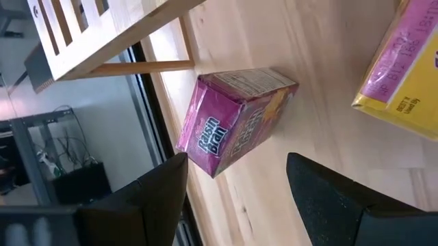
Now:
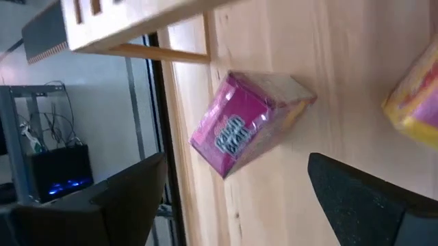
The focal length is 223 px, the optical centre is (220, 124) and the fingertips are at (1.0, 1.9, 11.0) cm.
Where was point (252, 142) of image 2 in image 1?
[231, 140]
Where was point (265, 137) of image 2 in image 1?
[247, 132]
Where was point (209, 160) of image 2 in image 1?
[197, 162]
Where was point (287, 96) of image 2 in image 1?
[261, 90]
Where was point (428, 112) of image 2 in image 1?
[374, 86]
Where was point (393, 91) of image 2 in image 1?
[367, 69]
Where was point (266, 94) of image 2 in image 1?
[236, 91]
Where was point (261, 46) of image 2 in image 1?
[238, 43]
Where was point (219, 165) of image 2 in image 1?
[205, 165]
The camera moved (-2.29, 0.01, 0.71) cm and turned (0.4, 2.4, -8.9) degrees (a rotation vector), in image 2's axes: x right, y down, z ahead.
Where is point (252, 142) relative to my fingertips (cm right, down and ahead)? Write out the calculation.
In image 1: (231, 140)
Lens distortion: small
Corrected for the turn = (231, 140) rotated by (-0.4, -2.4, 8.9) degrees = (219, 142)
Shift in x = 219 − 252 = -33 px
Pixels from centre = 219 − 220 = -1 px
Depth = (focal length × move right − pixels from centre × move ahead) / shift = (223 × (-2.29) − (-1) × 0.71) / (-33) = (-510.67 − (-0.71)) / (-33) = -509.96 / (-33) = 15.5 cm
Right of the camera = (x − centre x) × depth / focal length = (252 − 220) × 15.5 / 223 = 2.2 cm
Down from the camera = (y − centre y) × depth / focal length = (142 − 124) × 15.5 / 223 = 1.3 cm
From the fingertips = (right, down, depth) − fingertips = (2.2, 1.3, 15.5) − (1.0, 1.9, 11.0) = (1.2, -0.6, 4.5) cm
Between the fingers? no
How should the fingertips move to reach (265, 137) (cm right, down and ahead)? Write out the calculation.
In image 1: (247, 132)
Lens distortion: small
Corrected for the turn = (247, 132) rotated by (-0.4, -2.4, 8.9) degrees = (236, 137)
Shift in x = 236 − 265 = -29 px
Pixels from centre = 236 − 220 = 16 px
Depth = (focal length × move right − pixels from centre × move ahead) / shift = (223 × (-2.29) − 16 × 0.71) / (-29) = (-510.67 − 11.36) / (-29) = -522.03 / (-29) = 18.0 cm
Right of the camera = (x − centre x) × depth / focal length = (265 − 220) × 18.0 / 223 = 3.6 cm
Down from the camera = (y − centre y) × depth / focal length = (137 − 124) × 18.0 / 223 = 1.0 cm
From the fingertips = (right, down, depth) − fingertips = (3.6, 1.0, 18.0) − (1.0, 1.9, 11.0) = (2.6, -0.9, 7.0) cm
Between the fingers? no
